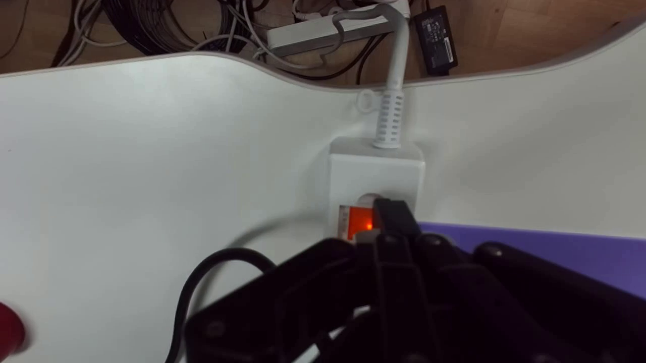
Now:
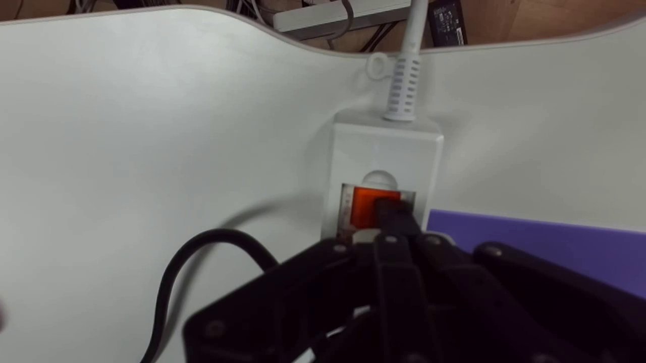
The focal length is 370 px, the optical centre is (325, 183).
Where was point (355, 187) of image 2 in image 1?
[351, 207]
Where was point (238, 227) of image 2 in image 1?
[247, 244]
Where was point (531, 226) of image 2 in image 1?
[509, 233]
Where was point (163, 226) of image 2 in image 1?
[178, 246]
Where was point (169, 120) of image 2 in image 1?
[182, 152]
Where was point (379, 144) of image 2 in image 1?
[370, 171]
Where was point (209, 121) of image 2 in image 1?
[218, 151]
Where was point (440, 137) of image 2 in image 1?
[422, 163]
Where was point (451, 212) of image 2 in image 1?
[438, 224]
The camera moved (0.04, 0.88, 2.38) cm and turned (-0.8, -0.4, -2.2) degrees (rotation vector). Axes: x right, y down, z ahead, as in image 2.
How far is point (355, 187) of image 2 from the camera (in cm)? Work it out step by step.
Match in image 1: (351, 207)
Lens distortion: small
Without the rotation = (351, 207) rotated by (0.8, 0.4, 2.2) degrees = (353, 203)
Shift in y = 203 − 187 = 16 px
Pixels from centre = 203 − 183 = 20 px
Depth = (focal length × move down − pixels from centre × move ahead) / shift = (370 × 0.88 − 20 × 2.38) / 16 = (325.6 − 47.6) / 16 = 278 / 16 = 17.4 cm
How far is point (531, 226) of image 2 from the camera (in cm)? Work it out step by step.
Match in image 1: (509, 233)
Lens distortion: small
Without the rotation = (509, 233) rotated by (0.8, 0.4, 2.2) degrees = (510, 235)
Shift in x = 510 − 531 = -21 px
Pixels from centre = 510 − 325 = 185 px
Depth = (focal length × move right − pixels from centre × move ahead) / shift = (370 × 0.04 − 185 × 2.38) / (-21) = (14.8 − 440.3) / (-21) = -425.5 / (-21) = 20.3 cm
